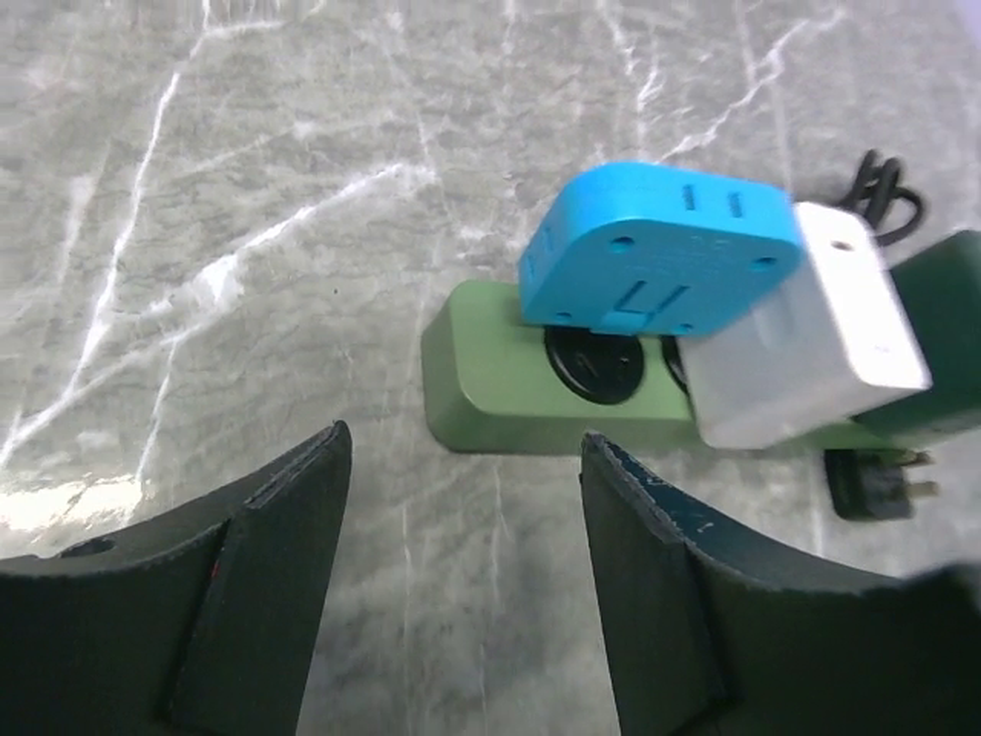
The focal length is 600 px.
**To help someone find the white adapter, should I tell them to look right of the pale green socket block at (x=495, y=394) in the image?**
yes

**With a dark bar growing down from the image's top, would the blue plug stay uncovered longer than the pale green socket block at (x=495, y=394)?**
no

**Sliding the camera sideways to centre the blue plug, which way should it move, right or left?**
right

**If the white adapter were mistakenly moved to exactly where the blue plug is, would it shift to the left or right?**
left

